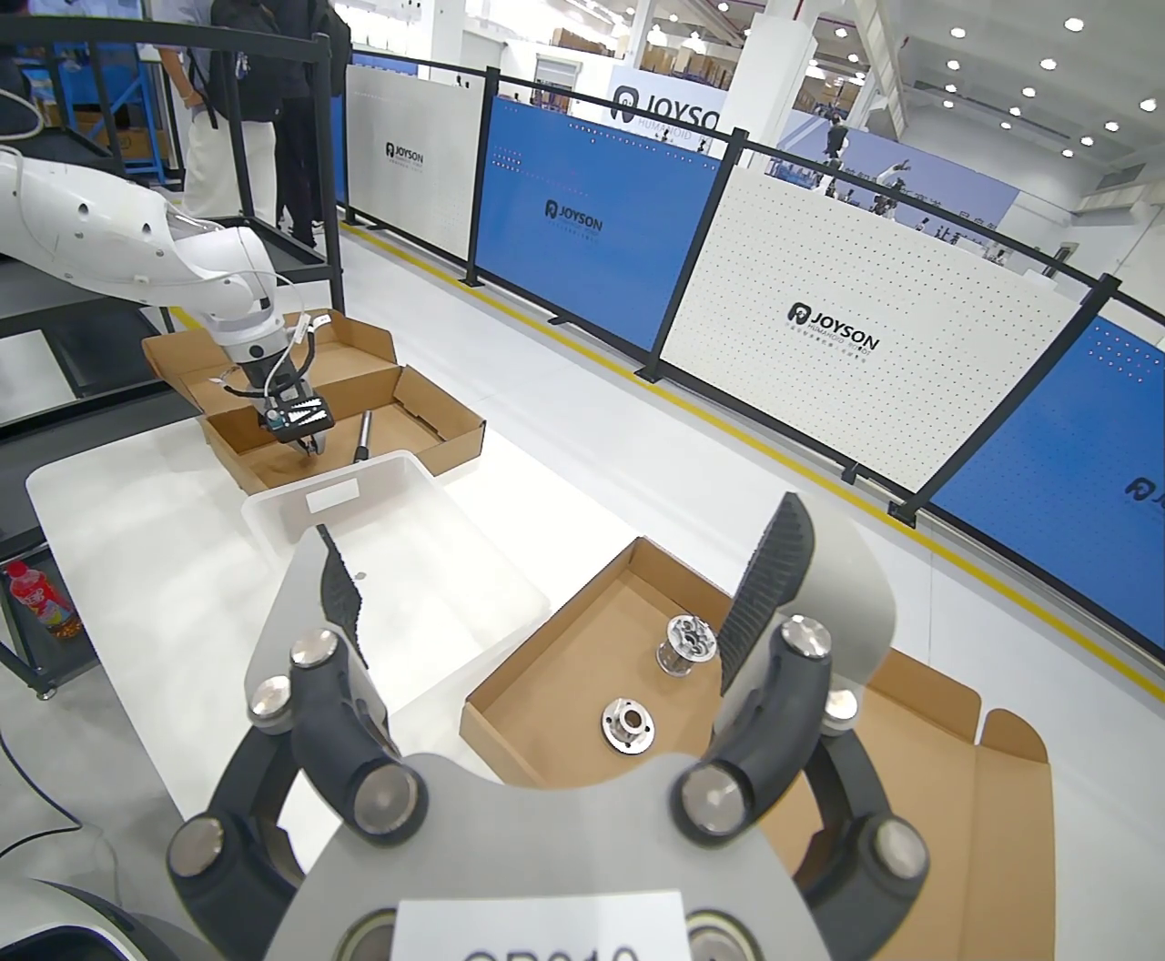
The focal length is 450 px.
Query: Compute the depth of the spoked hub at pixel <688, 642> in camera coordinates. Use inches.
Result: That's 19.4 inches.
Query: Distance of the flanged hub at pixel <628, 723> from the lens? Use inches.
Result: That's 18.1 inches.
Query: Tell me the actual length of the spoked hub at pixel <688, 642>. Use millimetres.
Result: It's 72 millimetres long.
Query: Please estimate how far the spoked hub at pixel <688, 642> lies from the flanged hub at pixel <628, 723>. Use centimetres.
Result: Roughly 10.6 centimetres in a straight line.
